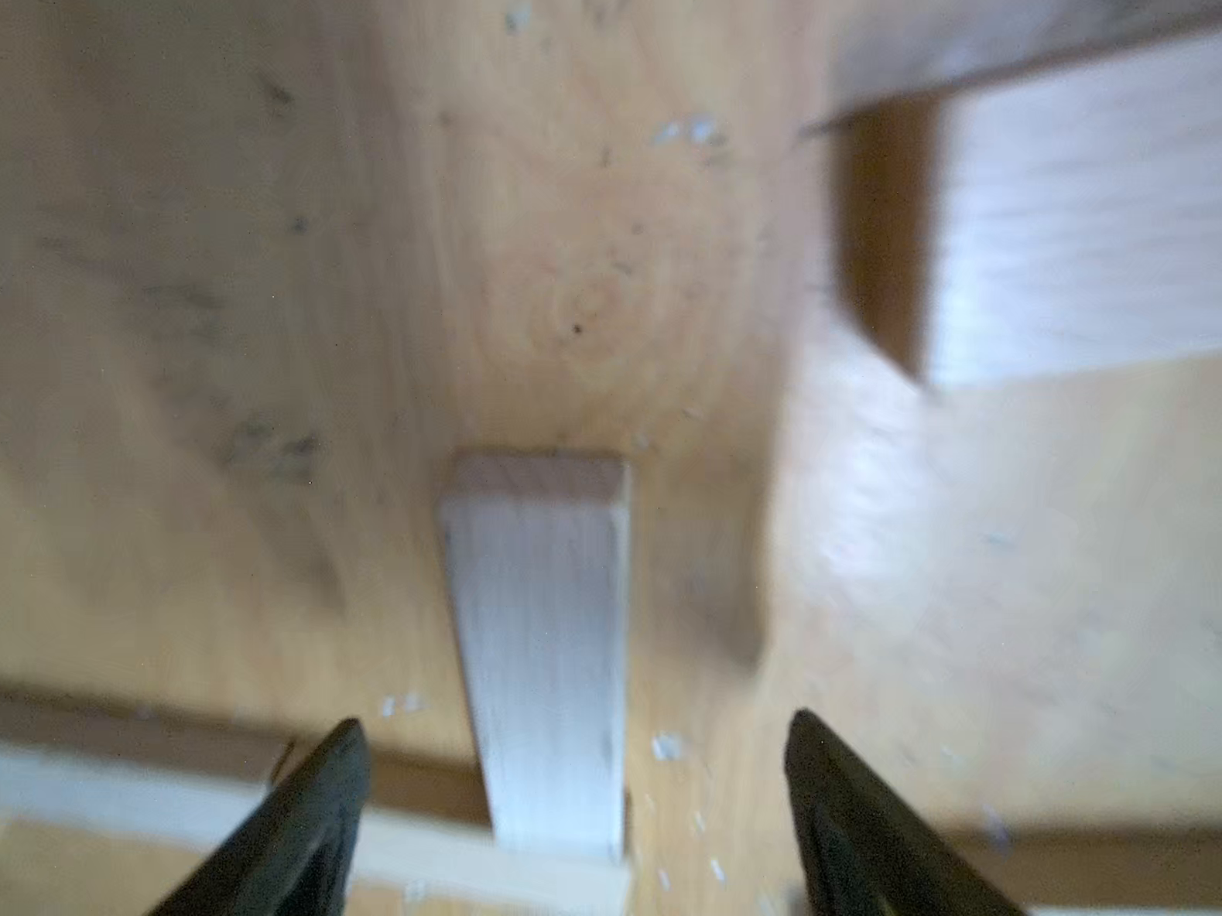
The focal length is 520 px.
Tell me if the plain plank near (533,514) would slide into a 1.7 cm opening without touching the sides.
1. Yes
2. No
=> 2
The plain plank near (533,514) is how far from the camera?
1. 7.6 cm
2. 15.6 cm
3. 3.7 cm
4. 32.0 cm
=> 1
